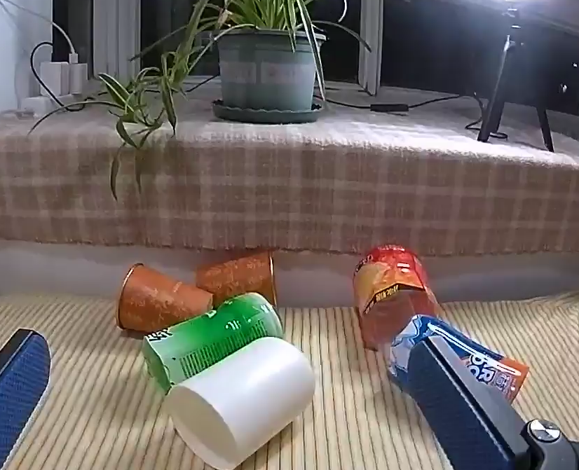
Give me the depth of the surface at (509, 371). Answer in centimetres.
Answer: The camera is 30.4 centimetres from the surface at (509, 371).
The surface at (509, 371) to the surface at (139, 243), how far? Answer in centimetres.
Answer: My estimate is 39.6 centimetres.
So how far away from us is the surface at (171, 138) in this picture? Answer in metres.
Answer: The depth is 0.427 metres.
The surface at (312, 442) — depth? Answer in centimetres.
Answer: It's 31.1 centimetres away.
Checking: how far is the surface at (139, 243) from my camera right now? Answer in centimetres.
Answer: About 46.4 centimetres.
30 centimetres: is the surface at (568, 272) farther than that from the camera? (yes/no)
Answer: Yes
